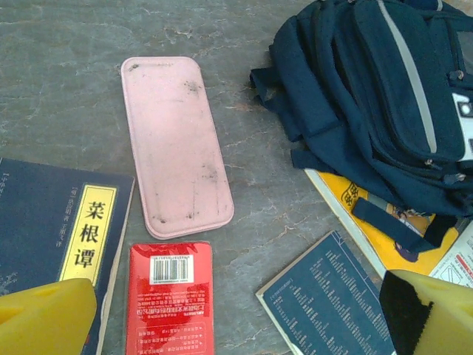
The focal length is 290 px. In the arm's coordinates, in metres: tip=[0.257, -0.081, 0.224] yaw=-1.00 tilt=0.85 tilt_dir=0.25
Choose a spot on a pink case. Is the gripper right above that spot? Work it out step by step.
Pink case: at (185, 188)
Spot straight below the gripper: (167, 283)
Gap right in the image ~ 0.009 m
Gap up in the image ~ 0.089 m
Image right, in the arm's axes = (cos(yaw), sin(yaw)) = (cos(-1.00), sin(-1.00)) = (0.540, -0.841)
Image up, in the arm's axes = (-sin(yaw), cos(yaw)) = (0.841, 0.540)
Move = gap right * image right + gap up * image up = 0.009 * (0.540, -0.841) + 0.089 * (0.841, 0.540) = (0.080, 0.040) m
Goal = tip + move = (0.257, -0.081) + (0.080, 0.040) = (0.337, -0.041) m
Distance to move = sqrt(0.080**2 + 0.040**2) = 0.089 m
Lined up (within 0.02 m)? 0.089 >= 0.02, so no
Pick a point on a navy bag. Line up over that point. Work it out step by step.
Navy bag: at (366, 83)
Spot straight below the gripper: (167, 283)
Gap right in the image ~ 0.208 m
Gap up in the image ~ 0.221 m
Image right, in the arm's axes = (cos(yaw), sin(yaw)) = (cos(-1.00), sin(-1.00)) = (0.540, -0.841)
Image up, in the arm's axes = (-sin(yaw), cos(yaw)) = (0.841, 0.540)
Move = gap right * image right + gap up * image up = 0.208 * (0.540, -0.841) + 0.221 * (0.841, 0.540) = (0.298, -0.056) m
Goal = tip + move = (0.257, -0.081) + (0.298, -0.056) = (0.555, -0.137) m
Distance to move = sqrt(0.298**2 + (-0.056)**2) = 0.303 m
Lined up before the move (within 0.02 m)? 0.303 >= 0.02, so no
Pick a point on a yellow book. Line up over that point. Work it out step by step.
Yellow book: at (385, 254)
Spot straight below the gripper: (167, 283)
Gap right in the image ~ 0.261 m
Gap up in the image ~ 0.031 m
Image right, in the arm's axes = (cos(yaw), sin(yaw)) = (cos(-1.00), sin(-1.00)) = (0.540, -0.841)
Image up, in the arm's axes = (-sin(yaw), cos(yaw)) = (0.841, 0.540)
Move = gap right * image right + gap up * image up = 0.261 * (0.540, -0.841) + 0.031 * (0.841, 0.540) = (0.167, -0.203) m
Goal = tip + move = (0.257, -0.081) + (0.167, -0.203) = (0.424, -0.284) m
Distance to move = sqrt(0.167**2 + (-0.203)**2) = 0.263 m
Lined up before the move (within 0.02 m)? 0.263 >= 0.02, so no
